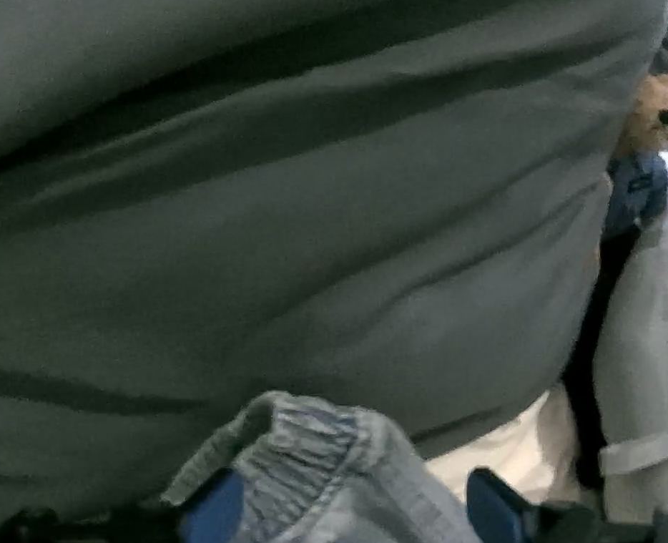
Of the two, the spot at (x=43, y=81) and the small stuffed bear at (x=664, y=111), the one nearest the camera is the spot at (x=43, y=81).
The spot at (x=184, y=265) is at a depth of 16.6 cm.
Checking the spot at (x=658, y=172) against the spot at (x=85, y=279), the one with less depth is the spot at (x=85, y=279).
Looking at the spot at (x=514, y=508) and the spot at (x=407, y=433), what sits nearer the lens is the spot at (x=514, y=508).
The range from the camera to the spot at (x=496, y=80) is 17.7 cm.
